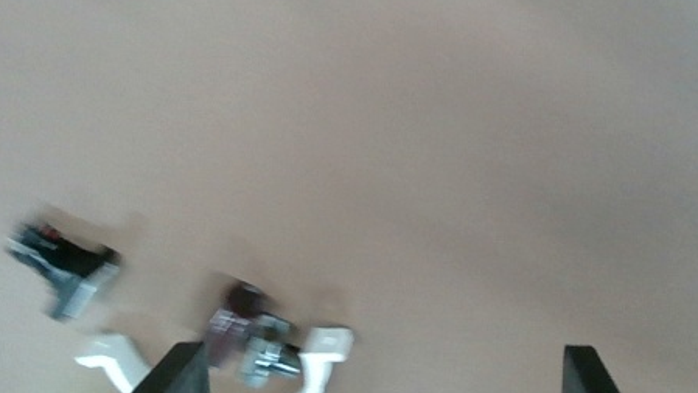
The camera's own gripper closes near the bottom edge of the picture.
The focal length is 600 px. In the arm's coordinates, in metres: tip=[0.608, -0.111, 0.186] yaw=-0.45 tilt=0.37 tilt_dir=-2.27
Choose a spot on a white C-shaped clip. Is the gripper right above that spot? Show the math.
White C-shaped clip: pixel (112, 353)
Going straight down, the gripper lands at: (435, 112)
Offset right in the picture ≈ -0.236 m
Offset up in the picture ≈ -0.188 m
Picture right, in the arm's axes = (cos(yaw), sin(yaw)) = (cos(-0.45), sin(-0.45)) = (0.900, -0.435)
Picture up, in the arm's axes = (-sin(yaw), cos(yaw)) = (0.435, 0.900)
Move = offset right * picture right + offset up * picture up = -0.236 * (0.900, -0.435) + (-0.188) * (0.435, 0.900) = (-0.294, -0.067) m
Target = tip + move = (0.608, -0.111) + (-0.294, -0.067) = (0.314, -0.178) m
Distance to move = sqrt((-0.294)^2 + (-0.067)^2) = 0.302 m
Lined up (within 0.02 m)? 0.302 >= 0.02, so no
